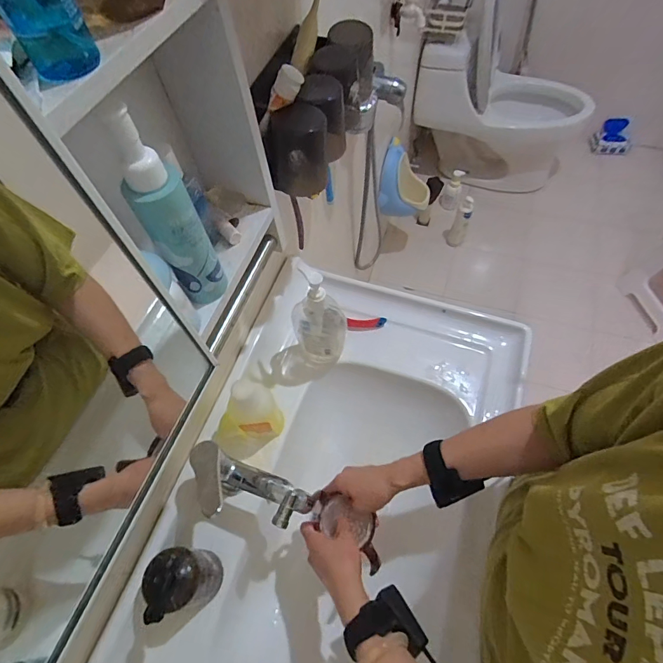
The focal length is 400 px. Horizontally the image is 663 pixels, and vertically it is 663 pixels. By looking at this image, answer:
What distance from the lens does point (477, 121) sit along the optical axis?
1640 millimetres

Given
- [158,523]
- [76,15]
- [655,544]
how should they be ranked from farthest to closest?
1. [158,523]
2. [655,544]
3. [76,15]

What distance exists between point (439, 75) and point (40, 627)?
1.893 meters

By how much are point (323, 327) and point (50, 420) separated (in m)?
0.433

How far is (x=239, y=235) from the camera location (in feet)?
1.385

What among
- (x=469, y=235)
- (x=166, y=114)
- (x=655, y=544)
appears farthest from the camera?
(x=469, y=235)

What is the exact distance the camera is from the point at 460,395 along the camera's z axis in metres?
0.682

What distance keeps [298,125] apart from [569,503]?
460 mm

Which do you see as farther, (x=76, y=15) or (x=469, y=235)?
(x=469, y=235)

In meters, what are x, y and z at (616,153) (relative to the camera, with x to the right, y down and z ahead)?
(1.414, -0.882, 1.981)

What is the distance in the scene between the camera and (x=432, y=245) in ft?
5.803

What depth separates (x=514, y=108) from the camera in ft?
5.638

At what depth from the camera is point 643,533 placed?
254 millimetres

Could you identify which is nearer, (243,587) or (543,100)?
(243,587)

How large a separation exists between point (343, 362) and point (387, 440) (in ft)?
0.538

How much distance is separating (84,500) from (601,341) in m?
1.635

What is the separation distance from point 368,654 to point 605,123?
7.838 ft

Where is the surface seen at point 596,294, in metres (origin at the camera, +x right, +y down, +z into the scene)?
(1.020, -0.141, 1.539)

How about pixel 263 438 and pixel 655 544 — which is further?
pixel 263 438

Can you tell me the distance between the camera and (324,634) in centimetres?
60.1

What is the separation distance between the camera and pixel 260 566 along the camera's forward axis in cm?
62.7

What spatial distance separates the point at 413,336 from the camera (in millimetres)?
730

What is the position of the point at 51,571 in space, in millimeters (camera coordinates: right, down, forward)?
(-421, 361, 602)
